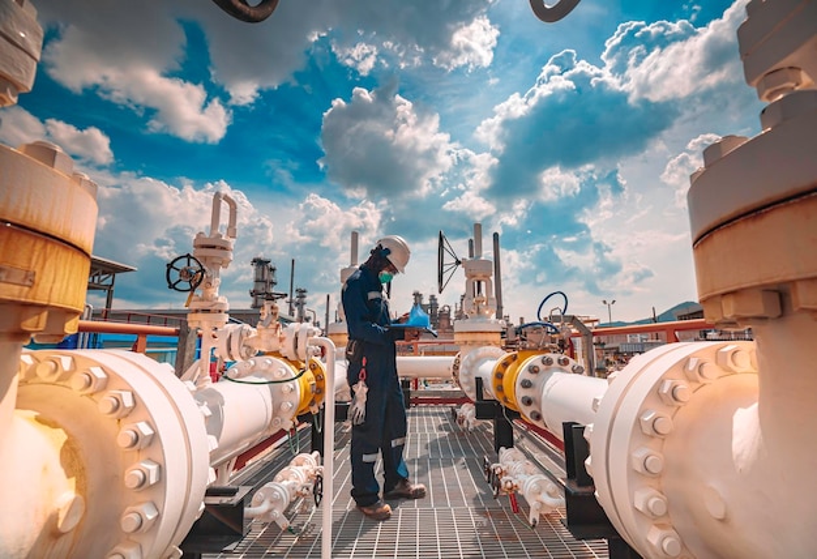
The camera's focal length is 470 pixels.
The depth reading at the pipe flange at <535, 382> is 3.0 meters.
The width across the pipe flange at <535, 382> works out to 0.4 meters.
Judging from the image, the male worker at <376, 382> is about 1.8 meters long.
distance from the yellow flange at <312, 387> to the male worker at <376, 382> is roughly 0.6 meters
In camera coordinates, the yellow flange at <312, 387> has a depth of 3.4 meters.
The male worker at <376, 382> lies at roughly 3.0 meters from the camera.
